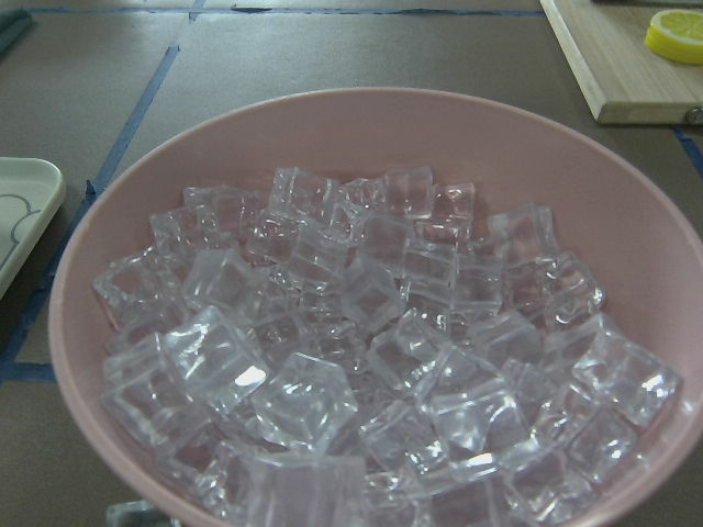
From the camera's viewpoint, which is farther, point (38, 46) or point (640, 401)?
point (38, 46)

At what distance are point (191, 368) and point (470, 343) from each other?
101 mm

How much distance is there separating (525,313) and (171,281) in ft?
0.466

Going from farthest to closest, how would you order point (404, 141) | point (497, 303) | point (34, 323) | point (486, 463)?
point (34, 323), point (404, 141), point (497, 303), point (486, 463)

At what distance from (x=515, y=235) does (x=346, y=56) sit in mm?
283

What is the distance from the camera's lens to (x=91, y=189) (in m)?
0.332

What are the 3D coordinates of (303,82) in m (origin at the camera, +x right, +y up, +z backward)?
(-0.039, 0.149, -0.414)

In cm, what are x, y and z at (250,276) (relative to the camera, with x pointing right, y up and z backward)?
(-4.0, -0.4, -20.4)

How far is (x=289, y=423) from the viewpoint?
0.159 metres

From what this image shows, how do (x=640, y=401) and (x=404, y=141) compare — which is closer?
(x=640, y=401)

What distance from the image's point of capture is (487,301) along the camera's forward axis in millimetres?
216

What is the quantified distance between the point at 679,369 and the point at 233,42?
438 millimetres

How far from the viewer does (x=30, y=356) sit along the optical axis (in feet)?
0.829

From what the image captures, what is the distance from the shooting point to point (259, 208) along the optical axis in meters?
0.229

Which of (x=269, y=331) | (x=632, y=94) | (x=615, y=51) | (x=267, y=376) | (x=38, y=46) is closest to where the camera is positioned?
(x=267, y=376)

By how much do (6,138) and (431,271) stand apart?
337mm

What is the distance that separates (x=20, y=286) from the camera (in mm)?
282

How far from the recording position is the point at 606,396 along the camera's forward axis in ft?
0.515

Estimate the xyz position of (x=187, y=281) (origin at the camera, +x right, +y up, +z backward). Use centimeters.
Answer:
(-6.3, -0.6, -19.4)

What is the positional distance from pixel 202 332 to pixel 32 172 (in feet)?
0.787

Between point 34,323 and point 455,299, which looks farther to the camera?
point 34,323

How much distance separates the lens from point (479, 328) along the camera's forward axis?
20.0cm

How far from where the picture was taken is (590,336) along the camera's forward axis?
7.21 inches
